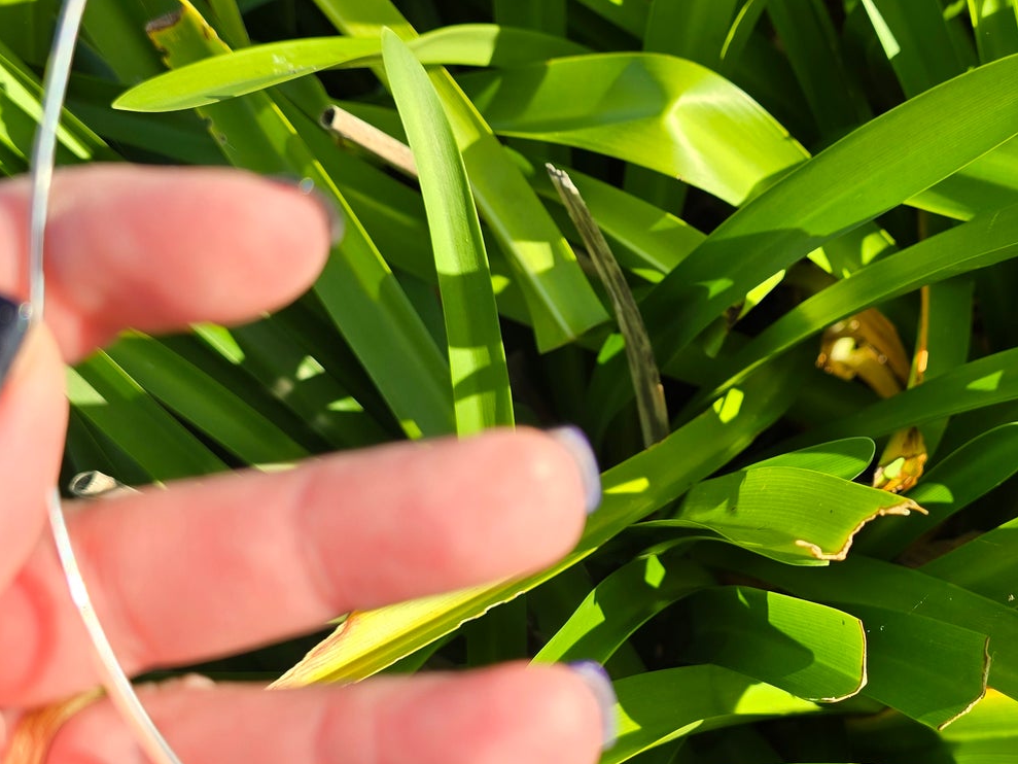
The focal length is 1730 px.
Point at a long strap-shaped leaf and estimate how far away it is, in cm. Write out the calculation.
Location: (454, 245)
Opposite edges: (387, 27), (494, 424)
Span in pixels = √((494 − 387)² + (424 − 27)²) = 411 px
Actual span ≈ 8.7 cm
Distance from the camera = focal length × actual span ÷ span in pixels = 1730 × 8.7 ÷ 411 = 36.6 cm
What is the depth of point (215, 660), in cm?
37.4
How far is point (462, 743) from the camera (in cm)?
33.6
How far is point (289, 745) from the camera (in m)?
0.354
